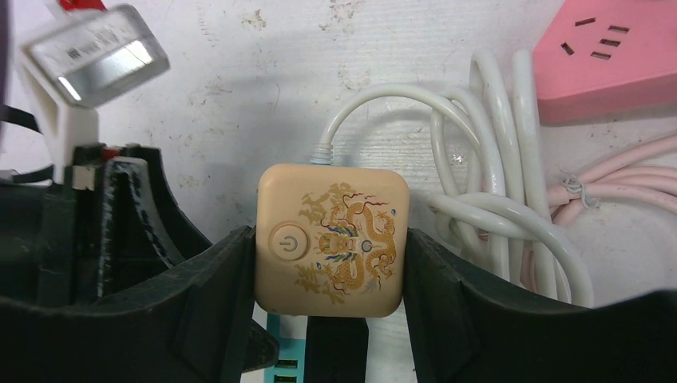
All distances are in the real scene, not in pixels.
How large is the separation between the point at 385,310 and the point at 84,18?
159mm

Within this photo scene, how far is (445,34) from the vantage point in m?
0.212

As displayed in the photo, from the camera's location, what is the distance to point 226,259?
10.4 centimetres

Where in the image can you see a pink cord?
(623,191)

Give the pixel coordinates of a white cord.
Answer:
(495, 159)

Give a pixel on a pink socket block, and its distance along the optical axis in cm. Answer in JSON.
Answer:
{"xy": [615, 56], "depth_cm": 15.1}

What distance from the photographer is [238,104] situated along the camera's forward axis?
26.0 cm

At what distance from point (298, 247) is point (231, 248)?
0.023 metres

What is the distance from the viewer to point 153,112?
0.942 ft

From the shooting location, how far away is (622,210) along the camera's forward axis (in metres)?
0.180

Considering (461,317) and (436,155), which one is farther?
(436,155)

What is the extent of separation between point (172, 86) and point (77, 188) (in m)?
0.172

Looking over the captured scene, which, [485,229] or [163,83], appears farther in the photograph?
[163,83]

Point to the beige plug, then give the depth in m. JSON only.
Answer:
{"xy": [331, 239], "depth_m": 0.123}

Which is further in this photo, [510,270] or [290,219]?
[510,270]

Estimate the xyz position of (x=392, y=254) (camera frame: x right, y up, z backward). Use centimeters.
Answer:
(2.0, -2.3, -12.5)

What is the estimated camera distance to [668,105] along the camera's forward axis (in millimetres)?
174

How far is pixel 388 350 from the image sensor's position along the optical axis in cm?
21.8

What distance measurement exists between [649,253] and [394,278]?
0.148 metres

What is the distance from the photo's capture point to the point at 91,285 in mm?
137

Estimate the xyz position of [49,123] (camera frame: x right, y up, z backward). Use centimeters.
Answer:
(-11.2, 2.6, -13.3)
